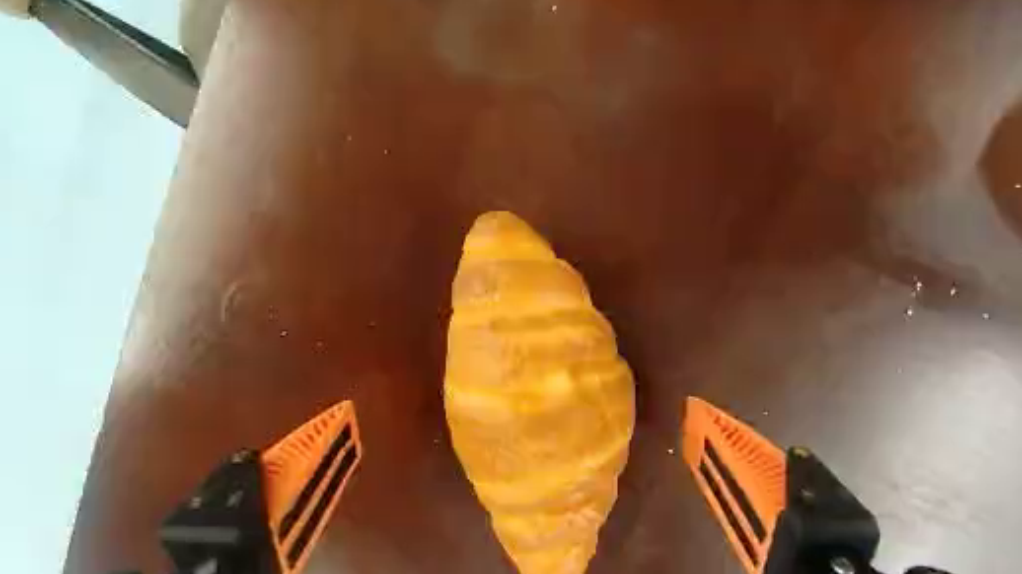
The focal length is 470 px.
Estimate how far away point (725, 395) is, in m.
0.193
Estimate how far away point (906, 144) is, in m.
0.177
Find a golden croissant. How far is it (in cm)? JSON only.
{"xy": [537, 383], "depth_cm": 15.2}
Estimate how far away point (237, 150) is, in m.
0.192
